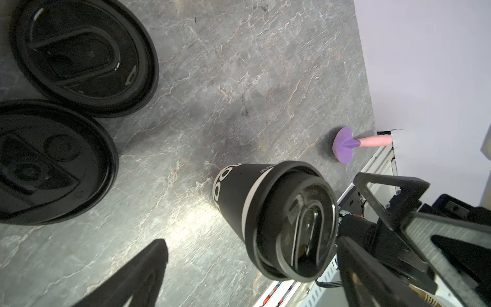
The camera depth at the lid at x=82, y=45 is 12.6 centimeters.
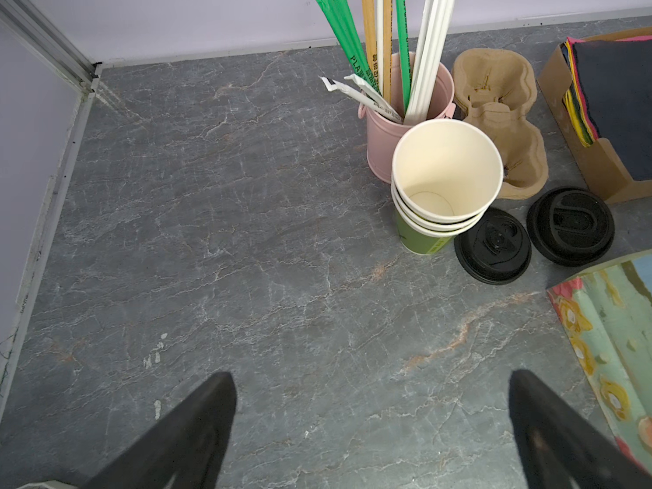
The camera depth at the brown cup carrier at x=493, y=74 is 42.0 centimeters.
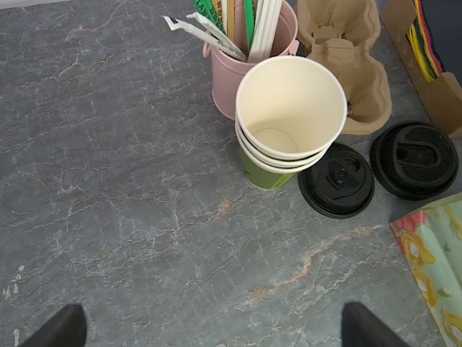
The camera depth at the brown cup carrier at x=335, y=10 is 40.1 centimeters.
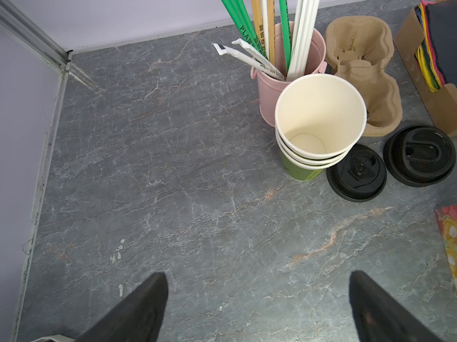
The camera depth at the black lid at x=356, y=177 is 30.1 centimeters.
